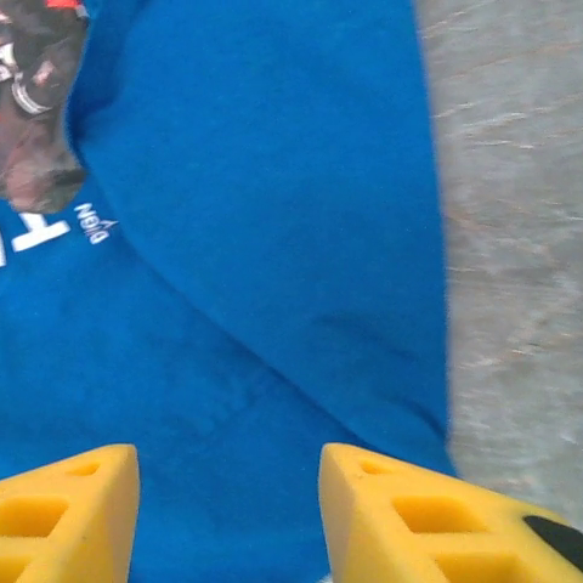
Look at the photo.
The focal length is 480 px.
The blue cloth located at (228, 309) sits 0.123m from the gripper's fingertips.
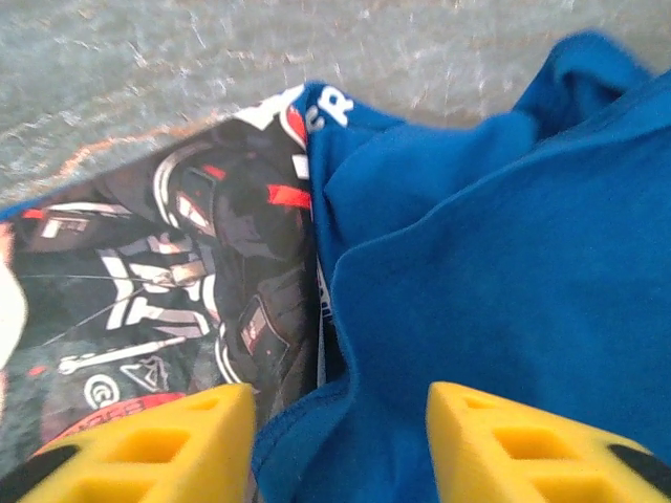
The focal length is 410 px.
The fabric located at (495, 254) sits 0.065m from the gripper's fingertips.
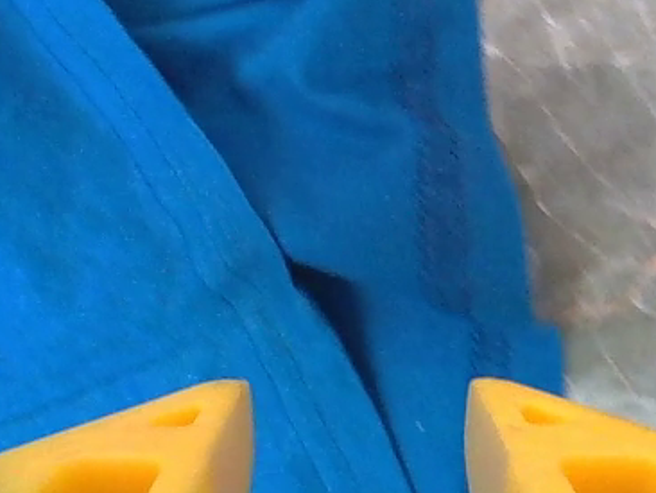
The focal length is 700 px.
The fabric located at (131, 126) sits 0.078m from the gripper's fingertips.
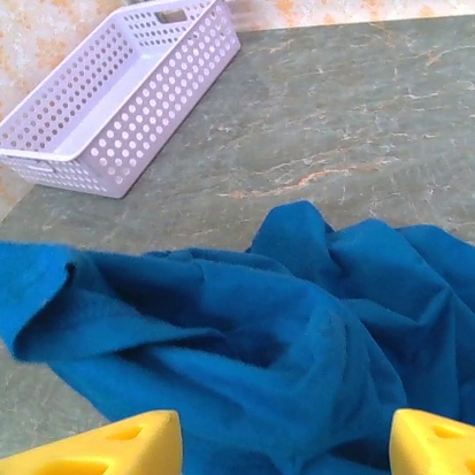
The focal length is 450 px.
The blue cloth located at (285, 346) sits 0.081m from the gripper's fingertips.
